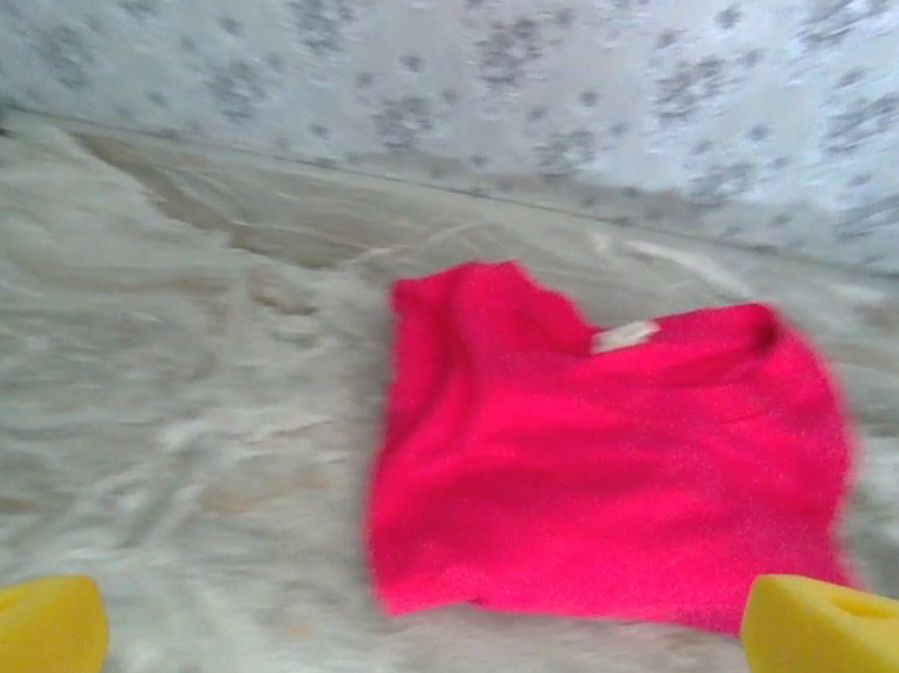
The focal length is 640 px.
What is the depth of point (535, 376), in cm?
32.2
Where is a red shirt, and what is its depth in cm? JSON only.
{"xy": [602, 453], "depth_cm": 30.7}
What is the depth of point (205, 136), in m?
0.463
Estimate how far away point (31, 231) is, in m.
0.388
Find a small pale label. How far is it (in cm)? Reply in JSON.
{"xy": [626, 335], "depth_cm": 34.9}
